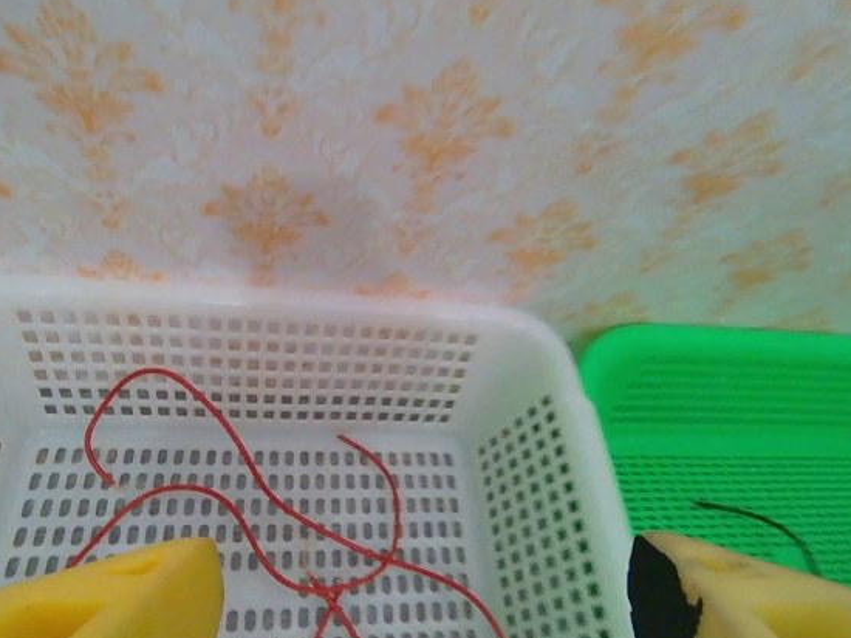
the white basket seen at (464, 394) depth along approach from the fingertips - 27 centimeters
the white basket seen at (464, 394) sideways correction - right: 3 centimeters
